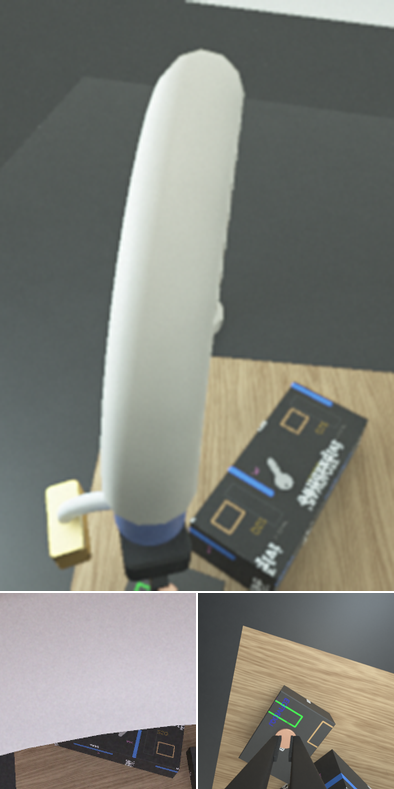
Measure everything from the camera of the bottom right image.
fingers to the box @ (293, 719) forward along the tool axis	2 cm
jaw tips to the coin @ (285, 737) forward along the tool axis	2 cm
